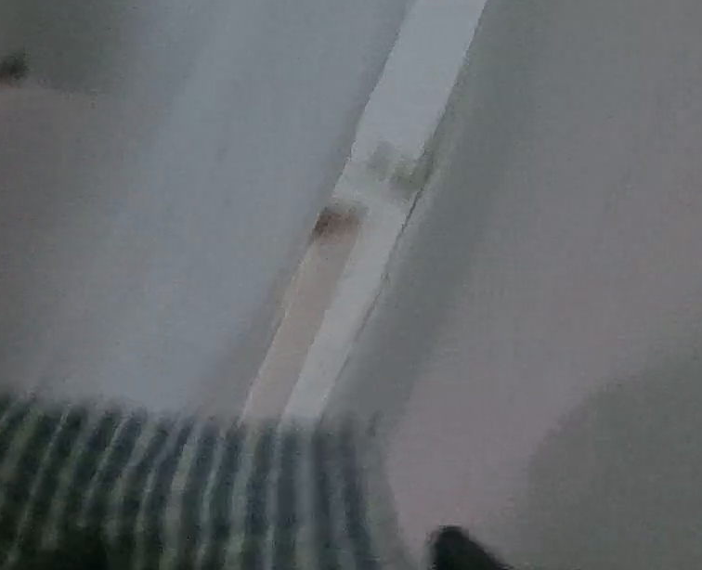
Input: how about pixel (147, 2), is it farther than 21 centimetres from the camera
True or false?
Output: true
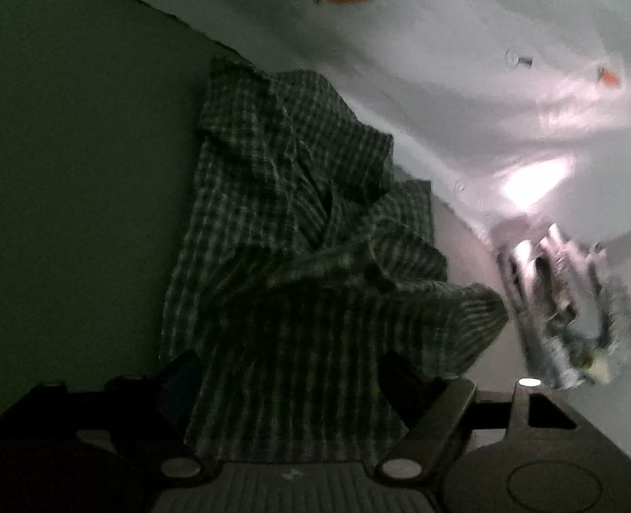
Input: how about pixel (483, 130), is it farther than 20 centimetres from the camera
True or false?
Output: true
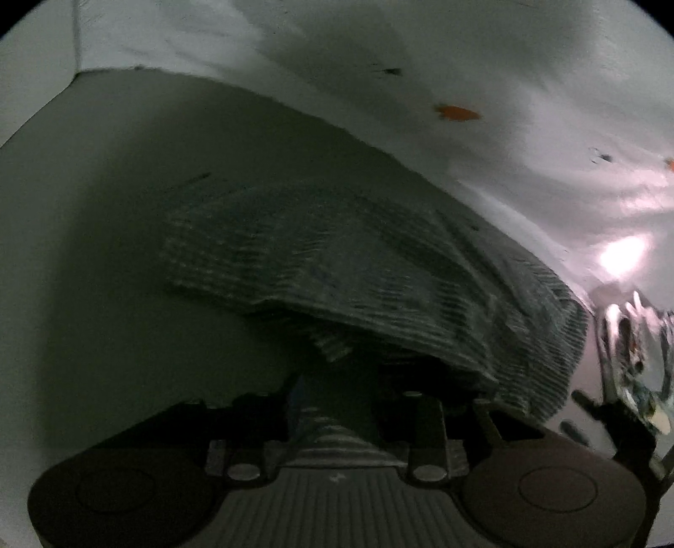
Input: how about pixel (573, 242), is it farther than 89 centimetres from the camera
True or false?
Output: false
